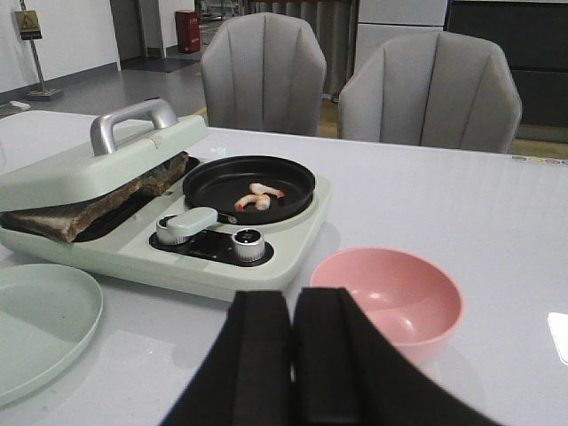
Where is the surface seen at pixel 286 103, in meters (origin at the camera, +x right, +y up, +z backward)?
(0.019, 0.404, -1.780)

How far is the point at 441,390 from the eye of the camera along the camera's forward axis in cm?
6.9

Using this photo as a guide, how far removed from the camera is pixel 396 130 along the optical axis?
4.271 ft

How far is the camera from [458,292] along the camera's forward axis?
1.247 ft

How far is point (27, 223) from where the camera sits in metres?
0.46

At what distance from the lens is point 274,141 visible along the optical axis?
899 mm

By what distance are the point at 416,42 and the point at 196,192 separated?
0.97m

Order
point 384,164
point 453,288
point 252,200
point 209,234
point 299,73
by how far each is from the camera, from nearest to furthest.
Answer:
point 453,288
point 209,234
point 252,200
point 384,164
point 299,73

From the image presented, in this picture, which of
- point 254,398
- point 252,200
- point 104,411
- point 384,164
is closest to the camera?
point 254,398

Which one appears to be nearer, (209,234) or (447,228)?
(209,234)

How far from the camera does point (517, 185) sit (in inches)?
28.17

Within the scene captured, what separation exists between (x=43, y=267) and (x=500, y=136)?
41.96 inches

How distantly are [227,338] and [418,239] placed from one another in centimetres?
51.9

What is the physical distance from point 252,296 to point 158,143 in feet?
1.42

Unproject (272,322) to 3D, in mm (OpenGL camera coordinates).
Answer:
(-2, -25, -93)

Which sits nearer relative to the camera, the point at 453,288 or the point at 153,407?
the point at 153,407

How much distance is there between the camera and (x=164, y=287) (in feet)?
1.45

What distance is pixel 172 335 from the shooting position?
0.42 m

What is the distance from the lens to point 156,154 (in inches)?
19.70

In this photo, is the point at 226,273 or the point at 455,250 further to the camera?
the point at 455,250

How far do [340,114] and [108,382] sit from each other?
102.3 cm

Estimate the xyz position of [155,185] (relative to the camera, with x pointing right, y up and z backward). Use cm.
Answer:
(-15.4, 2.2, -53.7)

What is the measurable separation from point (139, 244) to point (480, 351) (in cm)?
34.1
